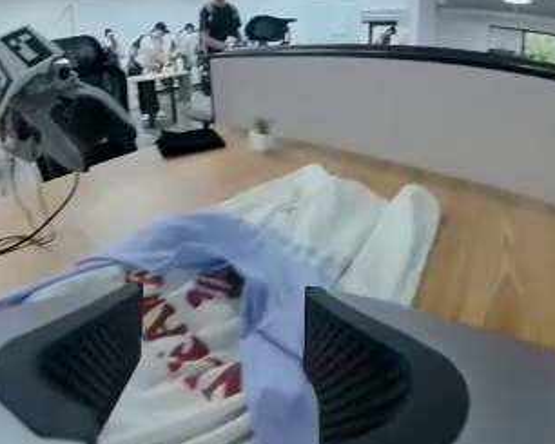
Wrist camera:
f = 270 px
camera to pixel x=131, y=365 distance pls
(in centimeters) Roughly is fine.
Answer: Roughly 8 cm from the viewpoint.
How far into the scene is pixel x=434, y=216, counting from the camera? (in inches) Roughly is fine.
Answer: 18 in from the camera.
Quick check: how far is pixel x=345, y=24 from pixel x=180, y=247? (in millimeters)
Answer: Roughly 5342 mm in a straight line.
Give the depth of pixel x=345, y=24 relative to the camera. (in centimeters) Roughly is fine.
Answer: The depth is 413 cm.
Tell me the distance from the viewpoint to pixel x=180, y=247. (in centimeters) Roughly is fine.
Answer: 35 cm.
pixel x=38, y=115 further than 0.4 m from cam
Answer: No
